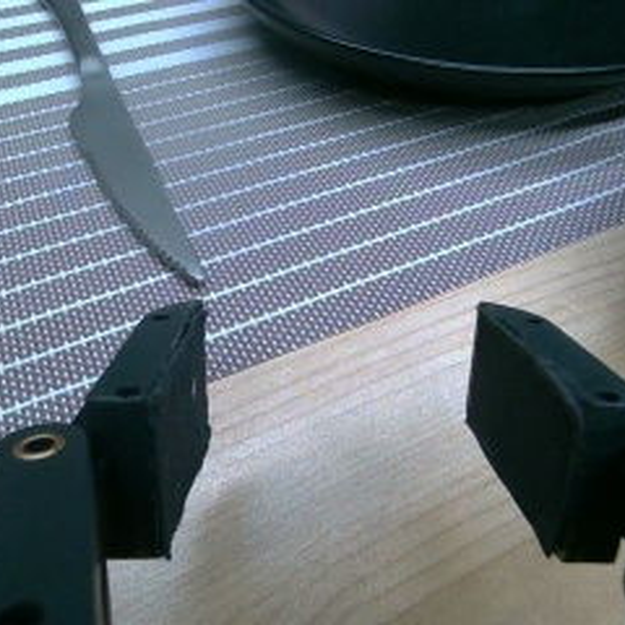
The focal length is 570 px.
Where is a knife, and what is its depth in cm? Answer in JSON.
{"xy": [102, 123], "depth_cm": 20.0}
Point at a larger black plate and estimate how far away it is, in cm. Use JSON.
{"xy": [493, 48], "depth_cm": 22.3}
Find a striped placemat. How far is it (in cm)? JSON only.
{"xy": [363, 196], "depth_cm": 17.8}
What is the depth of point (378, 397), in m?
0.13
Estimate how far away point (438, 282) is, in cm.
15.5
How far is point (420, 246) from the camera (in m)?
0.16
